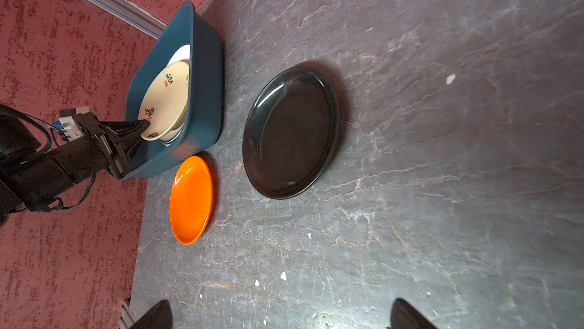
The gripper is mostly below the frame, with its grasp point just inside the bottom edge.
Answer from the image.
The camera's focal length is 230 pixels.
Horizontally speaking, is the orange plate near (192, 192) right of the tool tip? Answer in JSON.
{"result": false}
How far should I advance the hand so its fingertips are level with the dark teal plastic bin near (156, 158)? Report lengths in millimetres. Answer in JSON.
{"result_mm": 313}
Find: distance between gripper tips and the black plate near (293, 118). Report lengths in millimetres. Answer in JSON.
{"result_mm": 231}
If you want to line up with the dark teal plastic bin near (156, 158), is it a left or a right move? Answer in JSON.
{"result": "left"}
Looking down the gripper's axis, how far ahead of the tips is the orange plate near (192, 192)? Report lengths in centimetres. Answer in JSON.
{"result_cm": 31.7}
